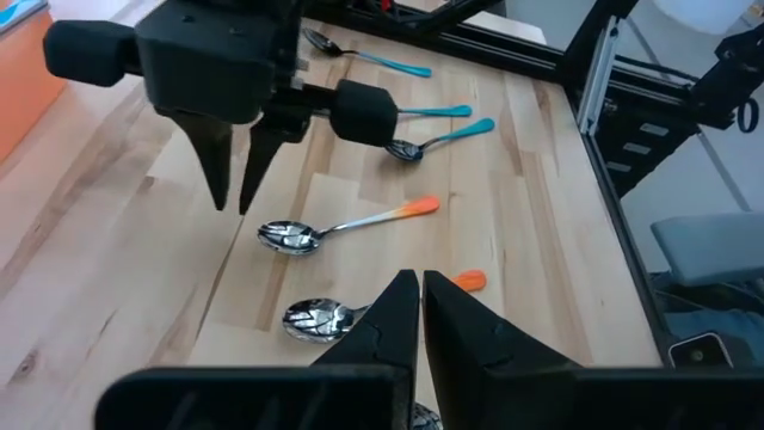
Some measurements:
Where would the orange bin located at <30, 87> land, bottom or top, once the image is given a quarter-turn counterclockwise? Bottom.
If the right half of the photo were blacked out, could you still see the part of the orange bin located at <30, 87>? Yes.
